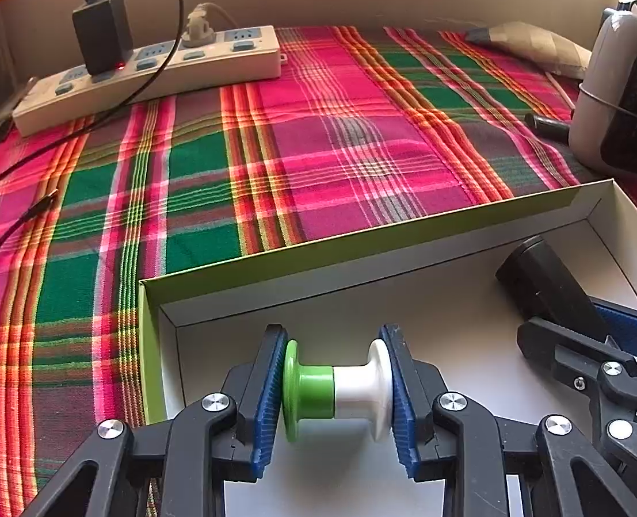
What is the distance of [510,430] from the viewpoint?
0.226 ft

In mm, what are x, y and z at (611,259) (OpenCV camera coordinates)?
(173, 2, 158)

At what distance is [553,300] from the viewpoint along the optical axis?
0.387 feet

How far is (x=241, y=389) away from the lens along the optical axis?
0.285 feet

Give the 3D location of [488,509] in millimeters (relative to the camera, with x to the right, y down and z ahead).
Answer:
(29, 44, 45)

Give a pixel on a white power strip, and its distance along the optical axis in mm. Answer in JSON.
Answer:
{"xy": [147, 74], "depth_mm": 227}

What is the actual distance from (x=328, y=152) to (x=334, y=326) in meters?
0.11

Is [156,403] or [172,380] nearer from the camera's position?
[156,403]

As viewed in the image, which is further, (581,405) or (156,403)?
(581,405)

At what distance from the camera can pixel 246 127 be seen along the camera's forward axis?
21.2 cm

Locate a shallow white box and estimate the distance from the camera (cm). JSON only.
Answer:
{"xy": [613, 212], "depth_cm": 15.1}

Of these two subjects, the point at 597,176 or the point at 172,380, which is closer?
the point at 172,380

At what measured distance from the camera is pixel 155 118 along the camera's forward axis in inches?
8.99

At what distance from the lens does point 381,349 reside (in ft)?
0.33

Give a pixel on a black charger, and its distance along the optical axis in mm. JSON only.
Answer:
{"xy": [100, 29], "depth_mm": 201}

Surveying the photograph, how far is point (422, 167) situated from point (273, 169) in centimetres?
8.7

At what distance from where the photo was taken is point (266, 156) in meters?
0.20

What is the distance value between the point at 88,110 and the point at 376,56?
0.879 feet

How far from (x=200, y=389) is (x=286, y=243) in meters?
0.07

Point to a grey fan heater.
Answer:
(636, 94)

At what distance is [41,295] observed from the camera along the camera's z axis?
0.457 feet
